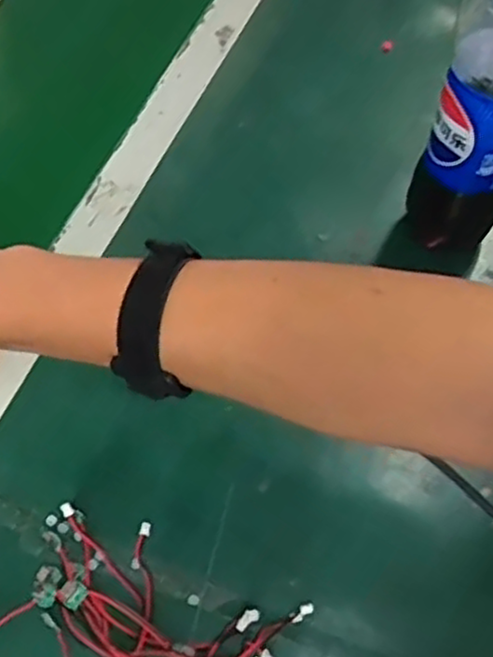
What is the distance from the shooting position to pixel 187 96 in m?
0.589

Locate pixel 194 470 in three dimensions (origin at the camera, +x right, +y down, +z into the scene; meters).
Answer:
(-0.032, 0.087, 0.441)

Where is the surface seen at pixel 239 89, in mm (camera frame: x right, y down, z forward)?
(-6, -189, 587)

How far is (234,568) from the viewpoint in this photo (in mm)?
417

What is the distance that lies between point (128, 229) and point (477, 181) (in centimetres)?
24.3

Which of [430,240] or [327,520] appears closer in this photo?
[327,520]

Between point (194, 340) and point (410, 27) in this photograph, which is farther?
point (410, 27)

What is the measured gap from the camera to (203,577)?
41.2 cm

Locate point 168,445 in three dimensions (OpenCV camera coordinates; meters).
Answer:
(-0.049, 0.073, 0.446)

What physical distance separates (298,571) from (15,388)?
0.213 m

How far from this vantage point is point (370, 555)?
1.408ft

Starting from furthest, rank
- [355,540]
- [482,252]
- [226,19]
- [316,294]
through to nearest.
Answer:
[226,19], [482,252], [355,540], [316,294]

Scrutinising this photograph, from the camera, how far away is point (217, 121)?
1.834 ft

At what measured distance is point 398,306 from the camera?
0.941 feet

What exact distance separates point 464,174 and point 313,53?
0.810ft

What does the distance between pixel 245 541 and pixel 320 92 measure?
36.6 cm

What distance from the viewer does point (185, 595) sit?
16.11 inches

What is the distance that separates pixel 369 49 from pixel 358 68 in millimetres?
26

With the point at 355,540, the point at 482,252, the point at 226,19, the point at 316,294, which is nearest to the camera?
the point at 316,294

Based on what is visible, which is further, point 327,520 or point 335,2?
point 335,2

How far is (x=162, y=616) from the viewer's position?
40.6cm

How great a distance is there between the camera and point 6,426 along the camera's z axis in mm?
457

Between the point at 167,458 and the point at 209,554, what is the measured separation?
0.063 m
